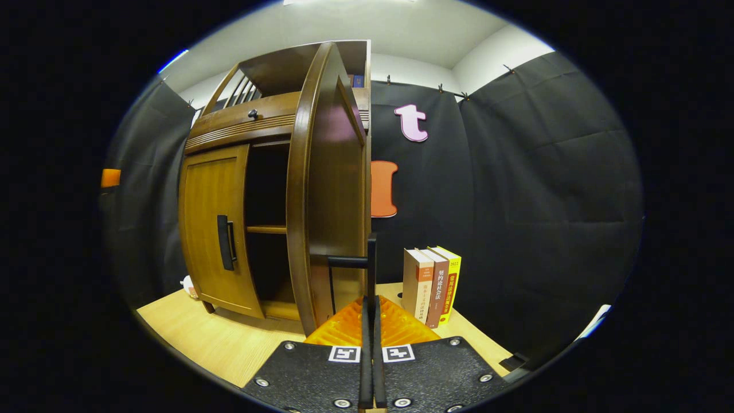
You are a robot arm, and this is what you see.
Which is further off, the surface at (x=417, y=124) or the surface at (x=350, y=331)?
the surface at (x=417, y=124)
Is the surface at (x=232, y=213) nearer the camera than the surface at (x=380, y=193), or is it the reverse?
the surface at (x=232, y=213)
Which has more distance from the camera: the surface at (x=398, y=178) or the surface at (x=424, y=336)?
the surface at (x=398, y=178)
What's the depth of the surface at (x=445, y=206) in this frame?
approximately 94.0 cm
